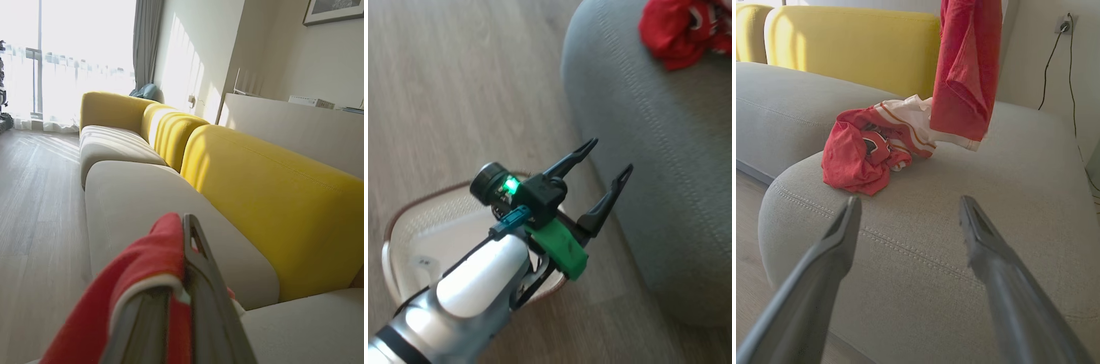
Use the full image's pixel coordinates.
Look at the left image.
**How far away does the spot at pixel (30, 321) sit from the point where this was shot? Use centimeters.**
87.0cm

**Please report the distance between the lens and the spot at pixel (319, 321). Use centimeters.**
64.5cm

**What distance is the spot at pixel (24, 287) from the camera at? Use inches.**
39.5in

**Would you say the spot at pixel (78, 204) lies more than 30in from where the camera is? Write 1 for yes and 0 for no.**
1

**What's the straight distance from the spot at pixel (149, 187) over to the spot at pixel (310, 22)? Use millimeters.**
1540mm

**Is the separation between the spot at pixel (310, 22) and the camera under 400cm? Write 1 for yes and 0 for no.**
1

